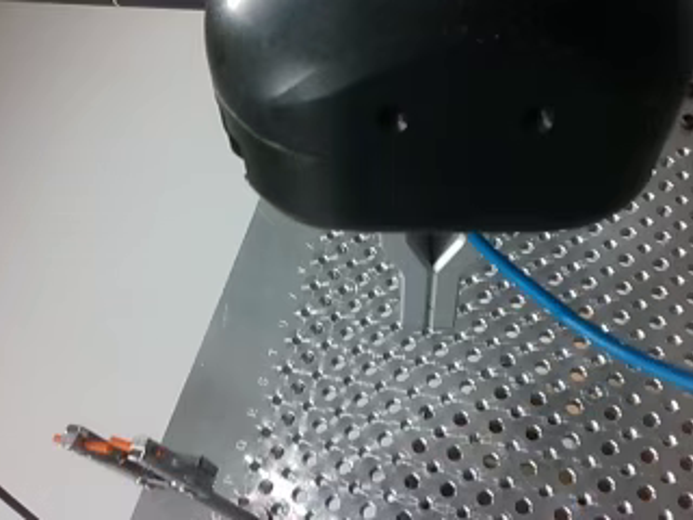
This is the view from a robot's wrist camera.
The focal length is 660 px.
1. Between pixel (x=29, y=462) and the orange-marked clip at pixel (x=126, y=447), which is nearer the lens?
The orange-marked clip at pixel (x=126, y=447).
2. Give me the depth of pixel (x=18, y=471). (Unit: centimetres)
Around 41.0 cm.
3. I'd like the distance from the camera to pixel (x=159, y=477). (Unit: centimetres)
Around 25.8 cm.
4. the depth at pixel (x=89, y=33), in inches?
Around 26.3 in.
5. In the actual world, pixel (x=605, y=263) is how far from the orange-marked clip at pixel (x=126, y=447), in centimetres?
Around 29.9 cm.
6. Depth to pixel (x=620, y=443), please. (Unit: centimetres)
Around 34.5 cm.
